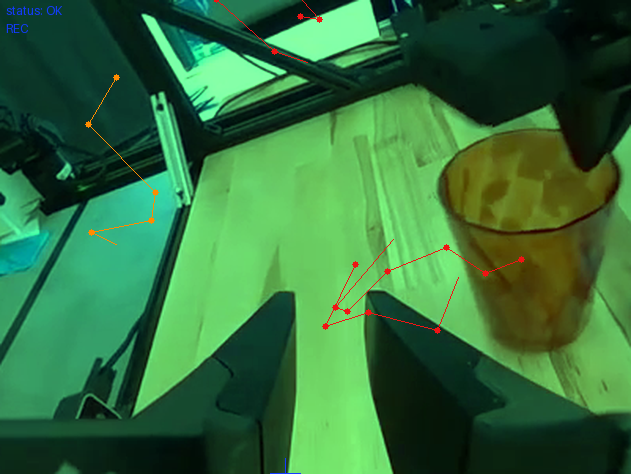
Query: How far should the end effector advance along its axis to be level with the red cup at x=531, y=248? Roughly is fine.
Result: approx. 140 millimetres
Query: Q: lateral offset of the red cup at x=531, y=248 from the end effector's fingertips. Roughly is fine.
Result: 110 millimetres to the right
